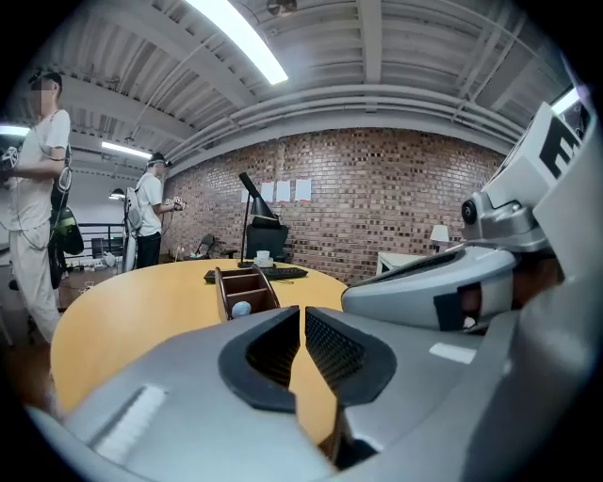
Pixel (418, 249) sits 1.4 m from the camera.
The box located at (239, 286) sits 0.3 m from the camera.
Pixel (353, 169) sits 1.6 m from the camera.
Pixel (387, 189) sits 1.5 m from the camera.
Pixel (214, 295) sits 0.4 m from the camera.
